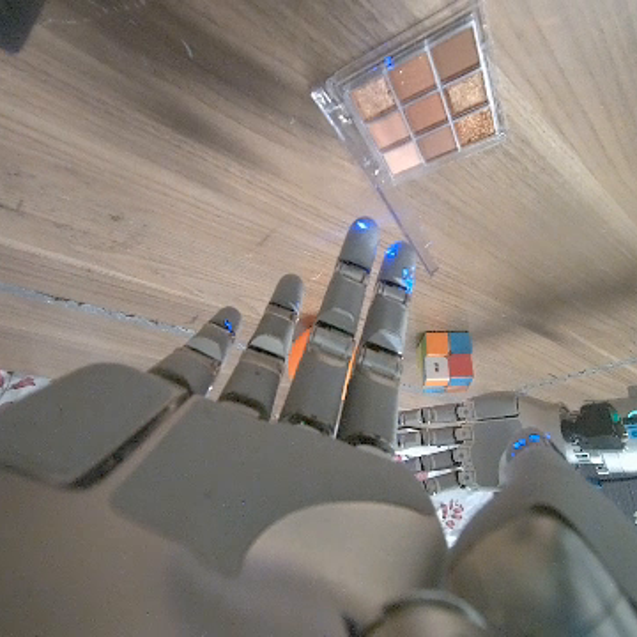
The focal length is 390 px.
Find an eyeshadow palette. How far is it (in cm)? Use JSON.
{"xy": [407, 105], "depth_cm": 18.9}
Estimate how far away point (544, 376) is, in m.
0.581
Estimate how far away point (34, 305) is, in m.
0.373
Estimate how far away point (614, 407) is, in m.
0.313
